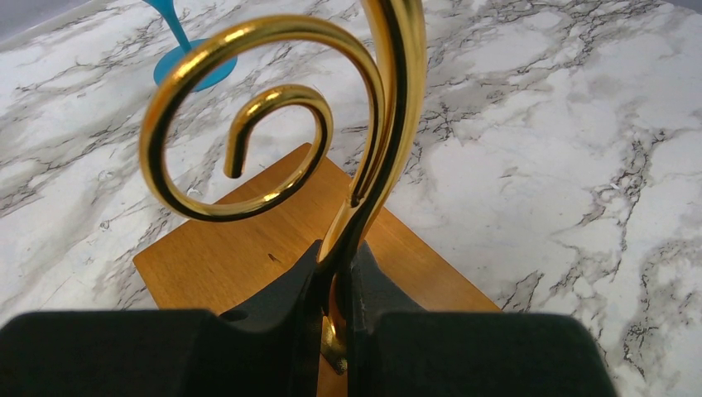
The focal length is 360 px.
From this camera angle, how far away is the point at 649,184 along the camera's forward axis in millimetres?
213

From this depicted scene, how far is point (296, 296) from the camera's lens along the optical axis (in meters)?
0.086

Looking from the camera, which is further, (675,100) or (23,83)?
(23,83)

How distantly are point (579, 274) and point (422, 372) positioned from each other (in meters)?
0.195

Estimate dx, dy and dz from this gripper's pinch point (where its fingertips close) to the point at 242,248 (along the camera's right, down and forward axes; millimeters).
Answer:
(-52, 5, 40)

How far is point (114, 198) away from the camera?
0.793 ft

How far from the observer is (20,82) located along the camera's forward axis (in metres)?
0.326

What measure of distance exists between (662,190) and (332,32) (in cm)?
22.9

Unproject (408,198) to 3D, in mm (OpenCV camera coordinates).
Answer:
(34, -2, 222)

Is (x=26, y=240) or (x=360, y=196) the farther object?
(x=26, y=240)

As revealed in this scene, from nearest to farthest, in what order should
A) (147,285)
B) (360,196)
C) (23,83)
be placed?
1. (360,196)
2. (147,285)
3. (23,83)

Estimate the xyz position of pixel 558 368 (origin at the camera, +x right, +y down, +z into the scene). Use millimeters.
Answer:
(18, 14, 31)

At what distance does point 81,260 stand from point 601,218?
1.018 feet

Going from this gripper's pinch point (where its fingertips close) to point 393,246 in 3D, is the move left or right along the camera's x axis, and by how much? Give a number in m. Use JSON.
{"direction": "right", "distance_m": 0.027}

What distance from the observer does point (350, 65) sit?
29.8 cm

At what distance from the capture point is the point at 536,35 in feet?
0.983

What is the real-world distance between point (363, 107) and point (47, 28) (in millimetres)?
369

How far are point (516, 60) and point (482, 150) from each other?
102 millimetres

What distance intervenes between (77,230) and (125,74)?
16.4cm

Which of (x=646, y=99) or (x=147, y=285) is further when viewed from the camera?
(x=646, y=99)

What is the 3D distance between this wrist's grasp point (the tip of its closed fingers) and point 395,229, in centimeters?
4.9

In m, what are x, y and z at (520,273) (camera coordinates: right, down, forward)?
(0.088, 0.038, 0.190)

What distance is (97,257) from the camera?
217 millimetres

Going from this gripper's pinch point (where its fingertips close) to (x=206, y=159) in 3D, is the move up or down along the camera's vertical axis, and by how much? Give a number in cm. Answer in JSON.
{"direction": "up", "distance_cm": 5.0}

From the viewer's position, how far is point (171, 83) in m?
0.076

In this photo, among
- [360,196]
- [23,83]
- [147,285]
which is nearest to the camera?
[360,196]

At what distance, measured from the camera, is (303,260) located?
0.381 feet
